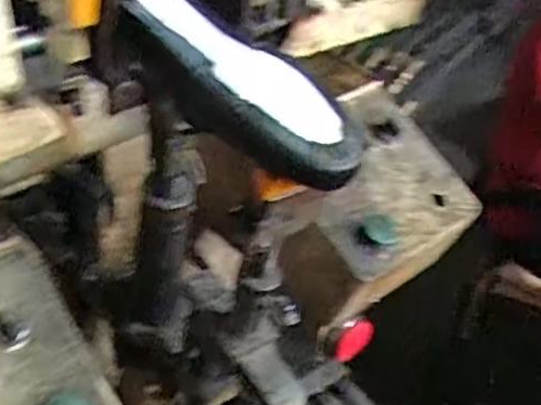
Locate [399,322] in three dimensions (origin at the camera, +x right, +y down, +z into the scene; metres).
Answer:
(0.236, 0.219, 1.272)

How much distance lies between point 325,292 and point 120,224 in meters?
0.301

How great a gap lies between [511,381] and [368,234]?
0.658 m

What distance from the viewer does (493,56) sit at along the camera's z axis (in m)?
1.134

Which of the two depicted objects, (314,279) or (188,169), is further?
(314,279)

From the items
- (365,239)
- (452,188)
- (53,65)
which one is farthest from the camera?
(452,188)

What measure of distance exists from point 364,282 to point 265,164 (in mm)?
334

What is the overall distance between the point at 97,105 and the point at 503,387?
92.6cm

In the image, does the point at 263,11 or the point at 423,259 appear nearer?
the point at 263,11

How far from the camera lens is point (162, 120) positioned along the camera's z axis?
654mm

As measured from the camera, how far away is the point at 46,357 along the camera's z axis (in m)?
0.635

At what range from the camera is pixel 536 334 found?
1230 millimetres

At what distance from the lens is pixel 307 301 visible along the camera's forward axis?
881mm

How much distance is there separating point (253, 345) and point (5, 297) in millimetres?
251

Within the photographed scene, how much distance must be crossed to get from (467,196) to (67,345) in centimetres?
54.4

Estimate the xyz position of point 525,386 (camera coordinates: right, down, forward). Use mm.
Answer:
(473, 342, 1305)

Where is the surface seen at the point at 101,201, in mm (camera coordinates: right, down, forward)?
(-231, -1, 932)

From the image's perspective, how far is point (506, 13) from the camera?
930 millimetres

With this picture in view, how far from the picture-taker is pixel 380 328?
1.290 metres

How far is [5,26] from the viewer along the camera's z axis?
0.489 m

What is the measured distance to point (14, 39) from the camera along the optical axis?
498 millimetres

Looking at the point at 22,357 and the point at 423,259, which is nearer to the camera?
the point at 22,357

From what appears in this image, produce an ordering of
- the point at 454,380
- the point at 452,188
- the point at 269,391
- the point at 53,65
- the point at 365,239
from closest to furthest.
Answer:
the point at 53,65, the point at 269,391, the point at 365,239, the point at 452,188, the point at 454,380
